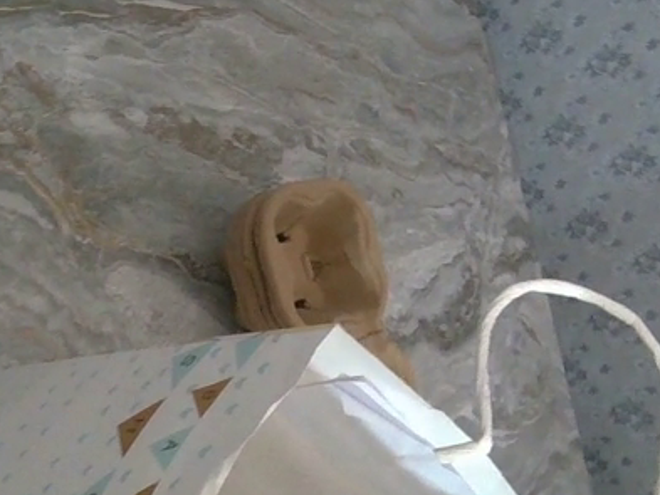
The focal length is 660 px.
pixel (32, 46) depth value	39.7 cm
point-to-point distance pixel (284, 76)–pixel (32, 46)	21.1 cm
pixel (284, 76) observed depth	55.0 cm
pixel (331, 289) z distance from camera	47.3 cm
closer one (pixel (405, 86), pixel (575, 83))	pixel (405, 86)
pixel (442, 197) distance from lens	67.7 cm
